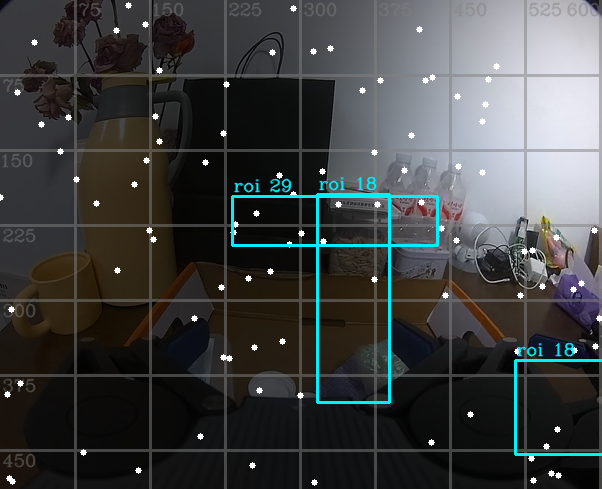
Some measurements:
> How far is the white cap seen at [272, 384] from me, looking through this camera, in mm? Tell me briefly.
Depth: 223 mm.
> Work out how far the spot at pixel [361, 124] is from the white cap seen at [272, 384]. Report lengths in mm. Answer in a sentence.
It's about 490 mm.
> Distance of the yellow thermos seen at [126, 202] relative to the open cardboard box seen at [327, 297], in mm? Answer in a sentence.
My estimate is 275 mm.
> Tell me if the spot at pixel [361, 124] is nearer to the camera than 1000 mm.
yes
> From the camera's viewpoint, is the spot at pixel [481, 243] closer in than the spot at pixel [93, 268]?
no
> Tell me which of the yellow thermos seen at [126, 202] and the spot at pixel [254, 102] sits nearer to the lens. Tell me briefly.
Should be the yellow thermos seen at [126, 202].
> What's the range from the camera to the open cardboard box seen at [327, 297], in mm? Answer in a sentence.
The open cardboard box seen at [327, 297] sits about 340 mm away.
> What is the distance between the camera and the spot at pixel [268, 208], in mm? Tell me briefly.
448 mm.
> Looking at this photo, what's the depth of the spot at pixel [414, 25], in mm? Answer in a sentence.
I'd say 425 mm.
